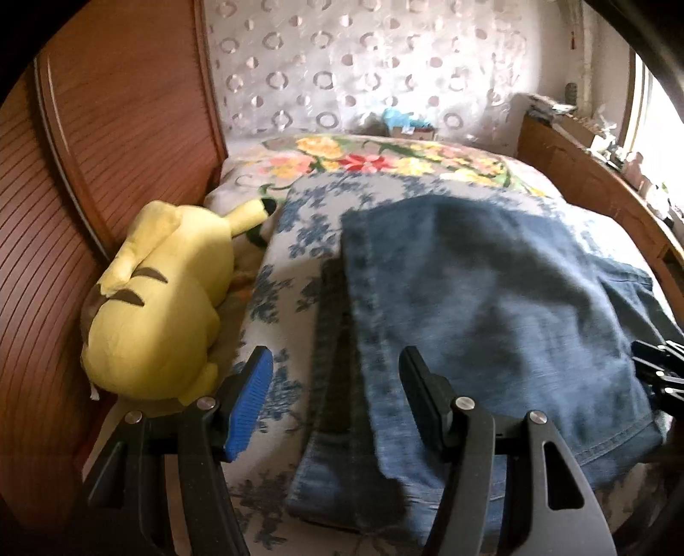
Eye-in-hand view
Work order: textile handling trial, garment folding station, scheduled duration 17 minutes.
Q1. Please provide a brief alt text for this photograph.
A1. Robot grippers above denim on a bed

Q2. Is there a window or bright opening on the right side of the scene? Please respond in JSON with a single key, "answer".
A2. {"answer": "yes"}

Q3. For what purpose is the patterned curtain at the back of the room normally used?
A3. Covering a window

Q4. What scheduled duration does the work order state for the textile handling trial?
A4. The scheduled duration is 17 minutes.

Q5. I'd like the distance from the camera to the yellow plush toy at pixel (x=158, y=300). Reply in plain English.
A5. Its depth is about 11.6 inches.

Q6. Give me the depth of the point at (x=150, y=193). Reply in plain English.
A6. Roughly 21.1 inches from the viewpoint.

Q7. I'm trying to figure out if the point at (x=276, y=249) or the point at (x=542, y=212) is closer to the camera. Which? Reply in plain English.
A7. The nearer one is the point at (x=276, y=249).

Q8. In this picture, how far from the camera is the point at (x=399, y=487)? Reply in plain English.
A8. Somewhere near 3.3 inches.

